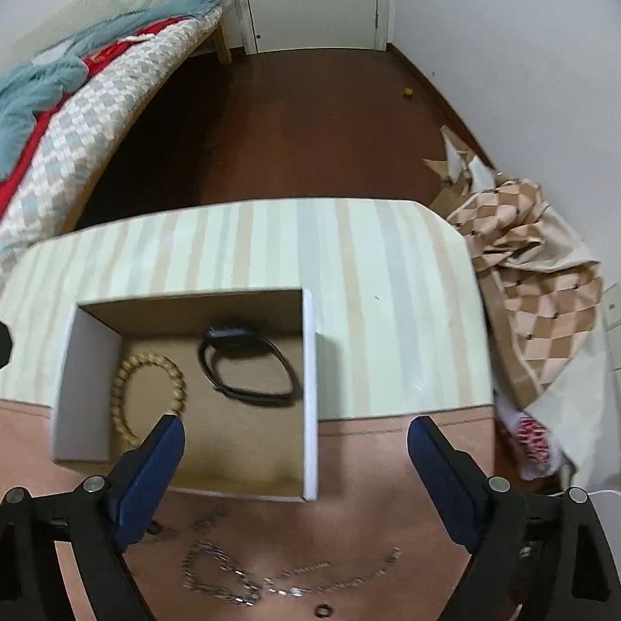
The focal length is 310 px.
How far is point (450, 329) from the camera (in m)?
0.238
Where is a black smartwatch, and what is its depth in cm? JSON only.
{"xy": [231, 340], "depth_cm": 22.2}
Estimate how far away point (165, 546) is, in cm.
19.3
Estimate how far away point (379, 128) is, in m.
1.008
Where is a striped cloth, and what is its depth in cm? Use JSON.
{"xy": [386, 270], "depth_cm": 26.1}
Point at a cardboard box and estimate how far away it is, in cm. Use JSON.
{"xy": [242, 450], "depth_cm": 21.9}
